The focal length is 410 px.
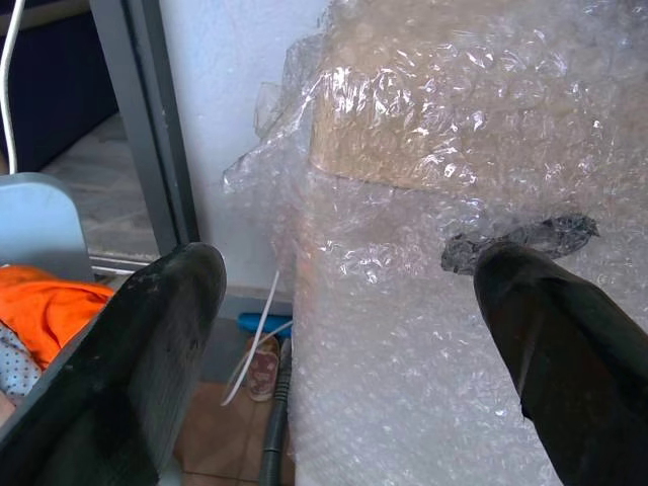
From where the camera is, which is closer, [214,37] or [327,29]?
[327,29]

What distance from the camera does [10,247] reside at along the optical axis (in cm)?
37.3

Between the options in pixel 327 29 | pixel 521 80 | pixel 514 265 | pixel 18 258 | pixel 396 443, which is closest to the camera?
pixel 514 265

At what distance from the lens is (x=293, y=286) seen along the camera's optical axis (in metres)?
0.24

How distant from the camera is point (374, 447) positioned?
0.848 feet

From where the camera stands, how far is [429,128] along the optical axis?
14.5cm

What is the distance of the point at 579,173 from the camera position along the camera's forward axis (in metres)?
0.14

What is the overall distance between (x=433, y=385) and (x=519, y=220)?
102mm

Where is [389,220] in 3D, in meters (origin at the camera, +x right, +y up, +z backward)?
(0.025, 0.009, -0.168)

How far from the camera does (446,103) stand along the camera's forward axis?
140mm

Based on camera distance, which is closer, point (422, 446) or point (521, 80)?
point (521, 80)

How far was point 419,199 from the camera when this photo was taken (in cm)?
16.0

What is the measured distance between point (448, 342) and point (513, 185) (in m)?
0.08

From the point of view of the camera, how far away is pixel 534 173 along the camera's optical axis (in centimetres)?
14.5

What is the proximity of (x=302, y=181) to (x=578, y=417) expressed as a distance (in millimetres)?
135

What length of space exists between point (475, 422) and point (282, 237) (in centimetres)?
14.0

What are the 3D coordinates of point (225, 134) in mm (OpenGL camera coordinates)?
(-198, 205, -773)

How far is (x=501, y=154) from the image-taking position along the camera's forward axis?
14.4 cm

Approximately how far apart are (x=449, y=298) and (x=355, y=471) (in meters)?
0.17

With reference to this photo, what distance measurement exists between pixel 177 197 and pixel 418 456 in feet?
2.35

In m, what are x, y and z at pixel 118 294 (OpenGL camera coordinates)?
(-0.037, -0.009, -0.071)

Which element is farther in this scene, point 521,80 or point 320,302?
point 320,302

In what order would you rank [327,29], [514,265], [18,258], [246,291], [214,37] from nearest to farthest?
[514,265] → [327,29] → [18,258] → [214,37] → [246,291]
